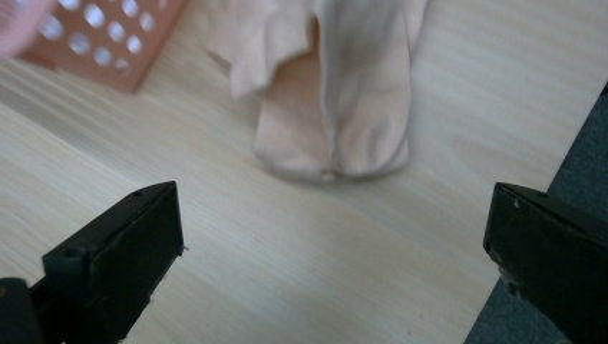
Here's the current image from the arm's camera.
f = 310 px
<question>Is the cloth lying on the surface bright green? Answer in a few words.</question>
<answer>No, it's a pale peach colour.</answer>
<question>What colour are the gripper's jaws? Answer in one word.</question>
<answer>Black</answer>
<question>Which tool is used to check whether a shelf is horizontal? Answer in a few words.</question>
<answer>A spirit level</answer>
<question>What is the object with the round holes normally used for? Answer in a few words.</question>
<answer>Holding or storing small items</answer>
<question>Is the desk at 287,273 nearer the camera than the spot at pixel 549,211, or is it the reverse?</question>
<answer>spot at pixel 549,211</answer>
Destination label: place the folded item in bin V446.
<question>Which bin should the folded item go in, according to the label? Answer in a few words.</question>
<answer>Bin V446</answer>
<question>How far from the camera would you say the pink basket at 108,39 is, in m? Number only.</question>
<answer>0.160</answer>
